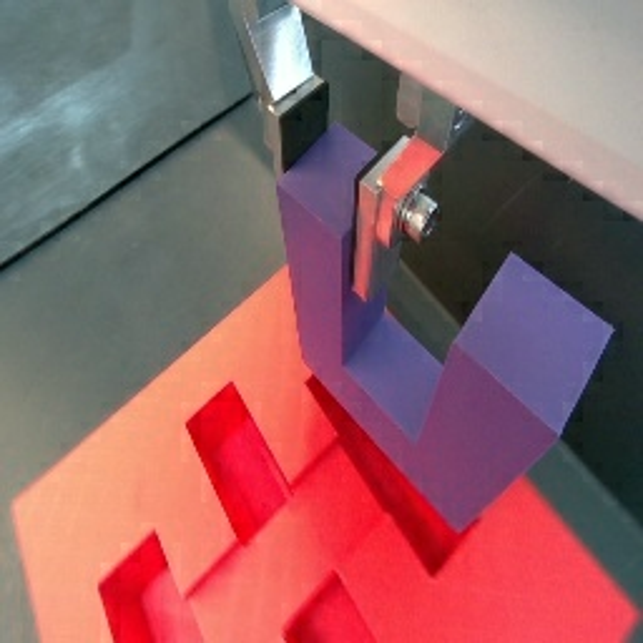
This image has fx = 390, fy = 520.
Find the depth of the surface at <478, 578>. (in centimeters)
The depth is 18.6 cm.
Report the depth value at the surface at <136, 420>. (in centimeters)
23.6 cm or so.
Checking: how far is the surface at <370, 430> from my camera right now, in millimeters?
Estimated at 196 mm.
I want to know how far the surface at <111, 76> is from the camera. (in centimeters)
Close to 38.9 cm.
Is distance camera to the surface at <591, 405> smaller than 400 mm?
yes
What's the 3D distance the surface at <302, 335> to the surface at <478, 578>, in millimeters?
Roughly 122 mm in a straight line.
